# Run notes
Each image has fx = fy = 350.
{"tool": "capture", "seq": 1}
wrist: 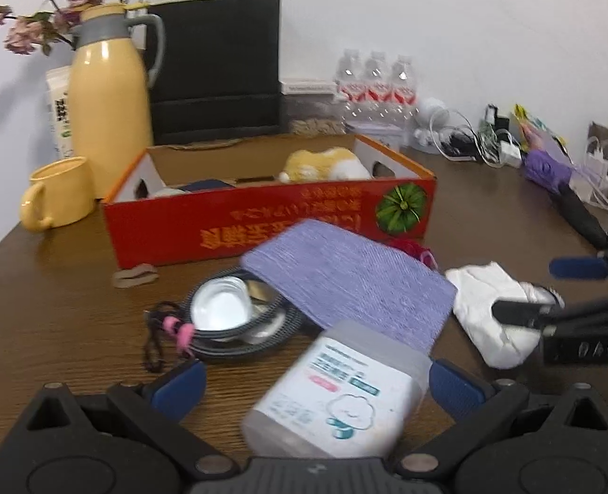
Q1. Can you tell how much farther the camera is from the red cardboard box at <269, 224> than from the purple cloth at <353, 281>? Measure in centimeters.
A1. My estimate is 9 cm.

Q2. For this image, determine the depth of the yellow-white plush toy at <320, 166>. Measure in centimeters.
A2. 46 cm, roughly.

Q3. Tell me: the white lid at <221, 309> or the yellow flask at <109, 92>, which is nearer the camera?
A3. That's the white lid.

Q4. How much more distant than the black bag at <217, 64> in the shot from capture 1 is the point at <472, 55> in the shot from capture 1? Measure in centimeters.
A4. Around 16 cm deeper.

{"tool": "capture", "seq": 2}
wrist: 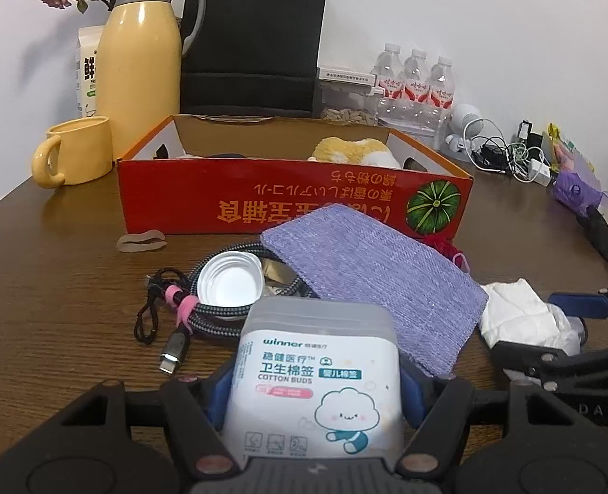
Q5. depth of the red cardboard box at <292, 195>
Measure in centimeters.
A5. I'd say 30 cm.

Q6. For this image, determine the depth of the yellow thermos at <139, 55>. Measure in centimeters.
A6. Its depth is about 41 cm.

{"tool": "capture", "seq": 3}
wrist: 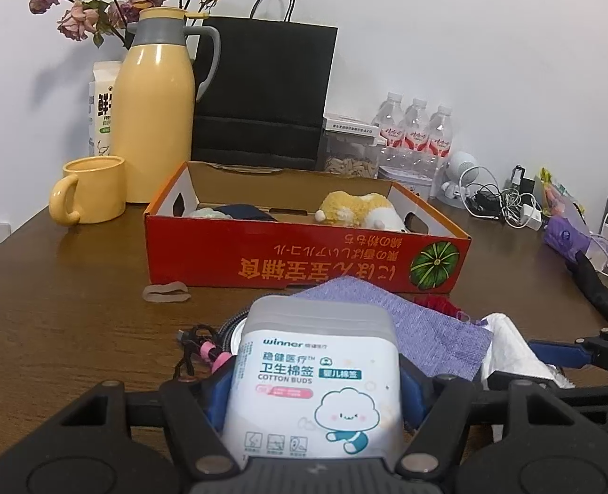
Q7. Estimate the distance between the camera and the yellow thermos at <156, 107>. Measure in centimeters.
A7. Somewhere near 46 cm.

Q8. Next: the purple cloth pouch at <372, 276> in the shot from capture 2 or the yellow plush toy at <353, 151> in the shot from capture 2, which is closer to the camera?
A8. That would be the purple cloth pouch.

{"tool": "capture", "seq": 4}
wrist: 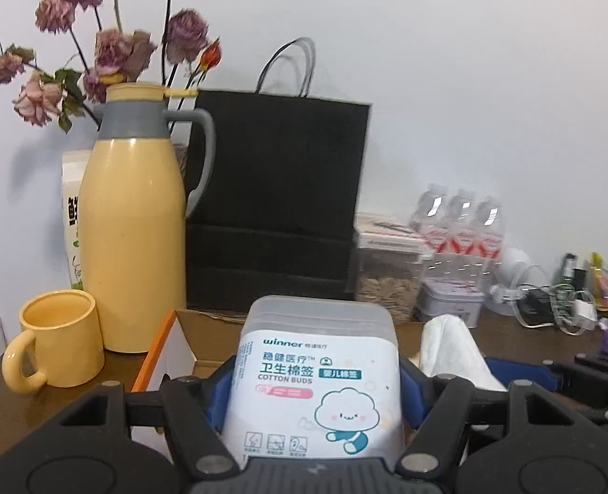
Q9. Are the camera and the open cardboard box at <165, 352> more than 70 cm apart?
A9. No

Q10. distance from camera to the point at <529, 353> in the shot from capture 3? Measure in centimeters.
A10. Approximately 21 cm.

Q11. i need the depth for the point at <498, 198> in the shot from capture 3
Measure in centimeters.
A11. Its depth is about 78 cm.

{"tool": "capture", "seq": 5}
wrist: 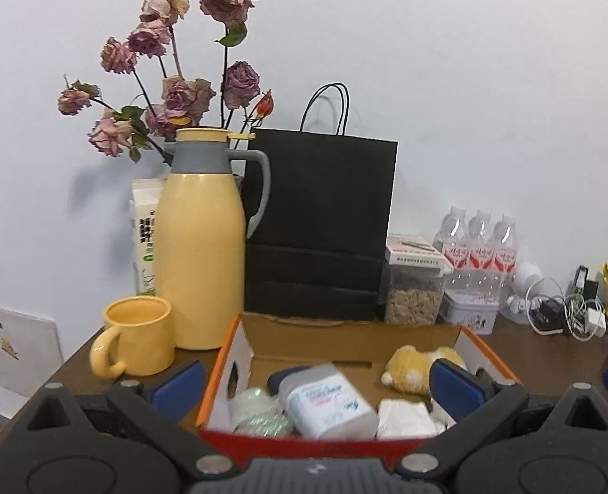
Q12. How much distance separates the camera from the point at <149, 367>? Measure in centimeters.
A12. I'd say 41 cm.

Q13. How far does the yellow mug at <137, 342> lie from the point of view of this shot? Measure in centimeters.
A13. It's about 39 cm away.

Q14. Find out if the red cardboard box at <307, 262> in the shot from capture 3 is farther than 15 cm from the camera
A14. Yes

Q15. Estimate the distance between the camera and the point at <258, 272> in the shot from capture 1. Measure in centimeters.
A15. Approximately 24 cm.

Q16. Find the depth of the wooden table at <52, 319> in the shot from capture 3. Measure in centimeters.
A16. Roughly 25 cm.

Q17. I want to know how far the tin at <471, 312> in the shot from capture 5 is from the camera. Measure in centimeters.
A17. It's roughly 60 cm from the lens.

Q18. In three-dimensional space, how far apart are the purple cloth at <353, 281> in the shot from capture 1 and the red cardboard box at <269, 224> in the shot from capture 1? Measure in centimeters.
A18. roughly 12 cm

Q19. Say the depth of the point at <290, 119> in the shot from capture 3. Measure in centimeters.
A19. Estimated at 63 cm.

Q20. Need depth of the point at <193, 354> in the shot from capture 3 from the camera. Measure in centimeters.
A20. Maybe 24 cm.

